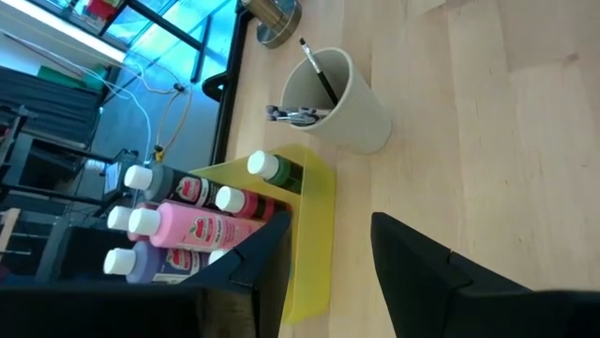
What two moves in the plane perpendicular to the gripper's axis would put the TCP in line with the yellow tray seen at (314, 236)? Move 0.1 centimeters right and 11.4 centimeters down.
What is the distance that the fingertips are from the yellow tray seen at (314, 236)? 21.1 centimeters in a straight line.
